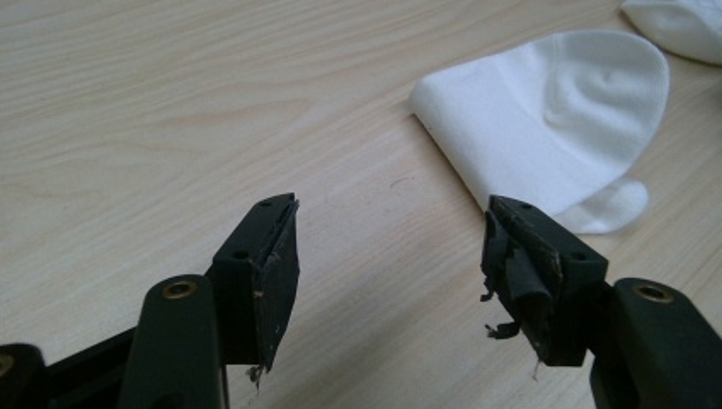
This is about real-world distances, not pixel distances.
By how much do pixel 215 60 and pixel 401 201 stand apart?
0.118 metres

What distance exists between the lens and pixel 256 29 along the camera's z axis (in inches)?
7.88

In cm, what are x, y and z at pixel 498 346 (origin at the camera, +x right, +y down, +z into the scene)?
(4.7, 4.9, 12.5)

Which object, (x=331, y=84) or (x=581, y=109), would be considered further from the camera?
(x=331, y=84)

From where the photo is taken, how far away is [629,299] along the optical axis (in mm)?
62

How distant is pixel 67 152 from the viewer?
0.145m

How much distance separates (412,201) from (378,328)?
0.054 m

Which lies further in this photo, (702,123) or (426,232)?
(702,123)

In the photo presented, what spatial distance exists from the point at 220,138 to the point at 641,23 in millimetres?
271

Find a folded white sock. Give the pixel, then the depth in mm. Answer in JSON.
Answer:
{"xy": [552, 128], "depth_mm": 164}

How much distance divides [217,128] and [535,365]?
154 millimetres

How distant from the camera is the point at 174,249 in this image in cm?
12.9

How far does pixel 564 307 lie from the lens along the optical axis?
69 millimetres

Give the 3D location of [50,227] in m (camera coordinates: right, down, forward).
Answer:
(-0.108, 0.008, 0.128)

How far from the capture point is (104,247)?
127mm

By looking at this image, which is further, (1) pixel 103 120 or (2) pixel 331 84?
(2) pixel 331 84

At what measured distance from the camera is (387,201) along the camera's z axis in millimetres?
151

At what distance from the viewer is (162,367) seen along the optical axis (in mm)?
52
